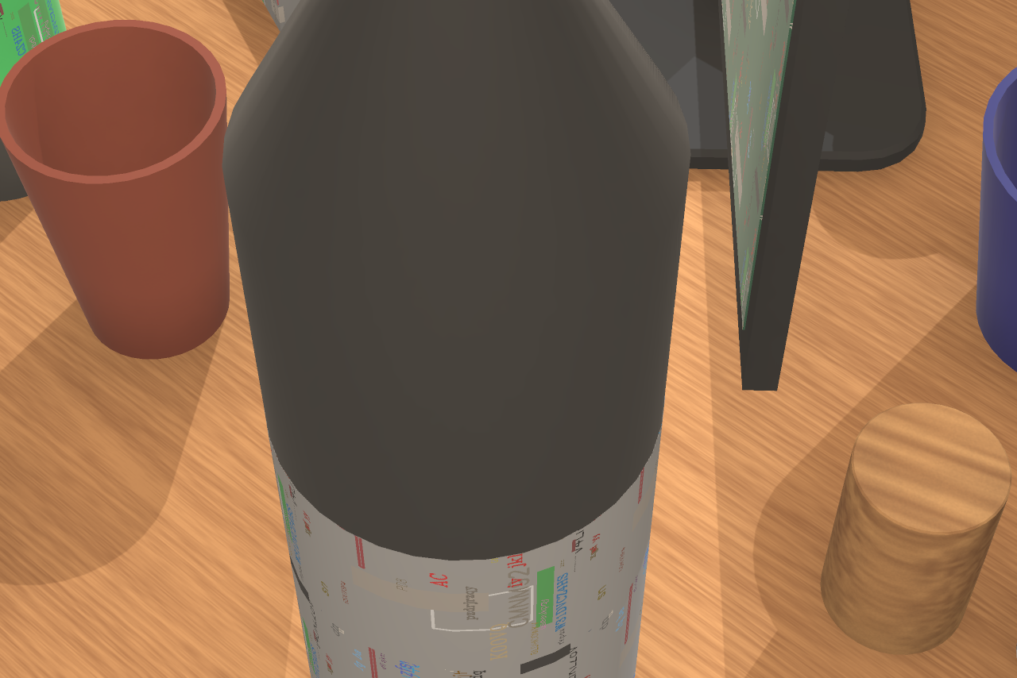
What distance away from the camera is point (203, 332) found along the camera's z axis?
620 mm

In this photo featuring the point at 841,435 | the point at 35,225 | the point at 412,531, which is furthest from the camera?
the point at 35,225

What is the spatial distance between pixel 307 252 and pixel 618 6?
15.57 inches

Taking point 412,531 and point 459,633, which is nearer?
point 412,531

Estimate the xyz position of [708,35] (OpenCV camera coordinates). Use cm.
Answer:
(7.3, -11.1, 69.9)

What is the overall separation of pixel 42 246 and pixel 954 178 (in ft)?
1.04

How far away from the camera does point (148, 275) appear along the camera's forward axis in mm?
581

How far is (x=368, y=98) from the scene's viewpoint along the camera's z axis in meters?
0.32

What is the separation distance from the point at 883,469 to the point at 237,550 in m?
0.20

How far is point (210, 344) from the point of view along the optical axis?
0.62 m

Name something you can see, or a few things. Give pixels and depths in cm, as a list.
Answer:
- cylinder (913, 526): 50.3 cm

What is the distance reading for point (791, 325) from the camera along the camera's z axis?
629 mm

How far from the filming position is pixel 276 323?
14.07 inches

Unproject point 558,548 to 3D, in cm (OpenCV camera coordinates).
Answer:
(1.1, 4.4, 40.0)

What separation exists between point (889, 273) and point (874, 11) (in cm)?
11.8

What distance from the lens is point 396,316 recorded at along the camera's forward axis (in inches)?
13.11

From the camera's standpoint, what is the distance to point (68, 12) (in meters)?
0.72

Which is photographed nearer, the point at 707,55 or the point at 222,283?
the point at 222,283
